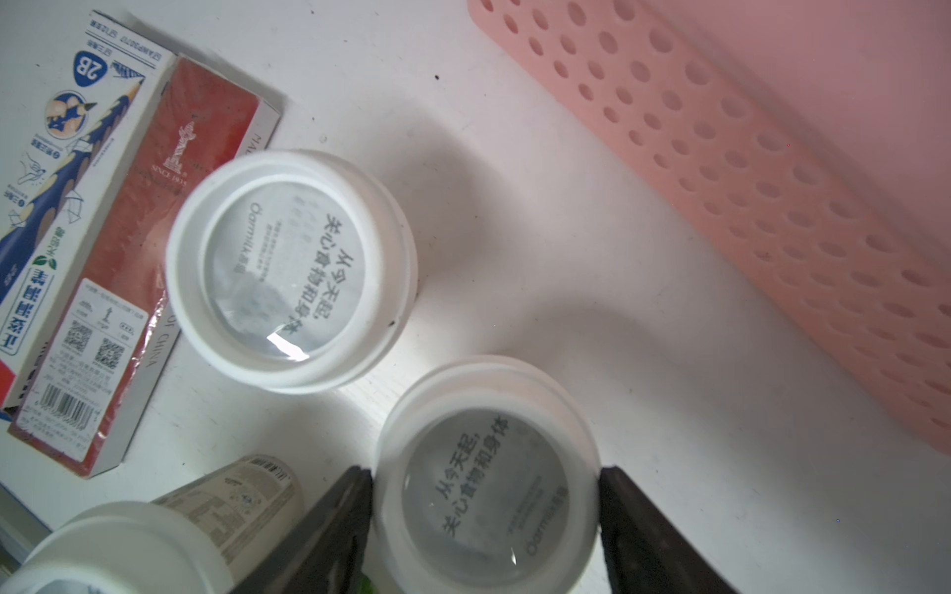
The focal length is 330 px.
Suppose the image is mirrored so that its top and bottom trade places. Is the yogurt cup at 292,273 then on the right or left side?
a: right
b: left
Answer: b
If the yogurt cup is the target, which direction of camera turn would correct the aim, right or left?
a: right
b: left
Answer: b
Suppose the left side of the image were blacked out. Would the part of the pink basket at 780,215 be hidden?
a: yes
b: no
Answer: b
